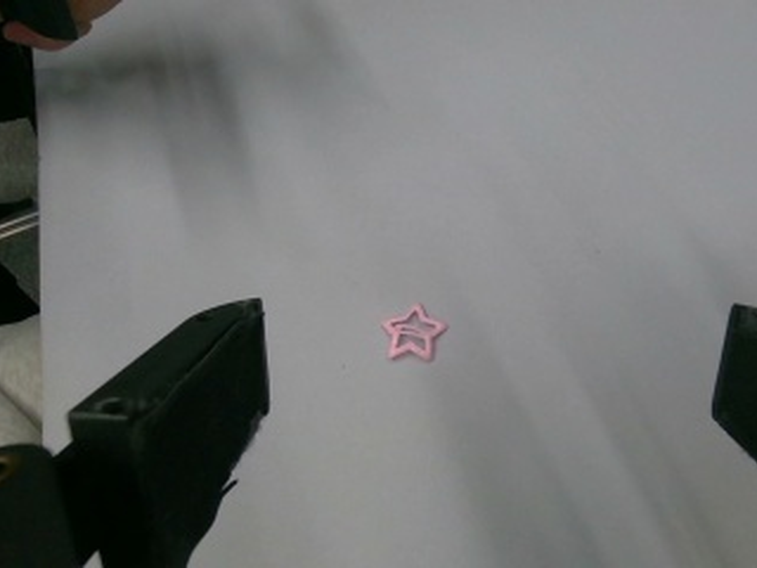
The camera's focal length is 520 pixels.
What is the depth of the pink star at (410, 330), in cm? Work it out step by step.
True size ≈ 2.5 cm
Edge pixels: (383, 329), (440, 333)
Apparent size = √((440 − 383)² + (333 − 329)²) = 57 px
Distance from the camera = focal length × true size ÷ apparent size = 520 × 2.5 ÷ 57 = 22.8 cm
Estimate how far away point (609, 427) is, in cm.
19.9
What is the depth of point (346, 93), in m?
0.31
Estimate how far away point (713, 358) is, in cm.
20.7
